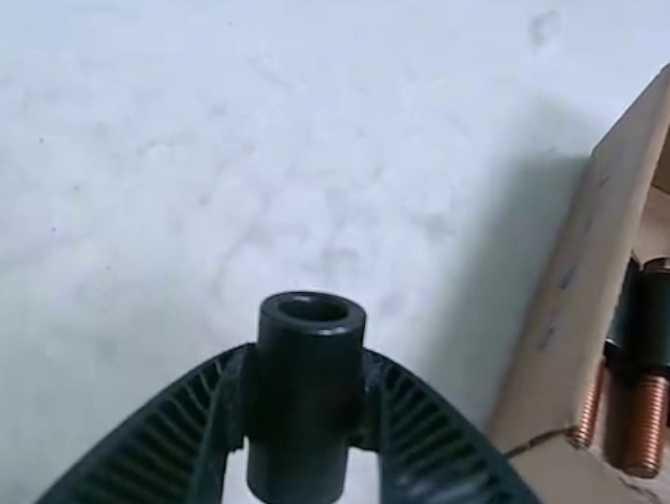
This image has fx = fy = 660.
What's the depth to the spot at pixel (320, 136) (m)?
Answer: Approximately 0.245 meters.
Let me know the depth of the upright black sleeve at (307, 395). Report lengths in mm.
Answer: Close to 119 millimeters.
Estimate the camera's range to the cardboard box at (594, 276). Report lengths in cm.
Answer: I'd say 18.7 centimeters.
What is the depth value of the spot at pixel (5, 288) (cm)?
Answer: Depth: 18.6 centimeters.
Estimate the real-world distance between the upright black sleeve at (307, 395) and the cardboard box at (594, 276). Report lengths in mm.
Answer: It's about 104 millimeters.
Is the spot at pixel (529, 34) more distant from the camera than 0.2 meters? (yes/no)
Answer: Yes.
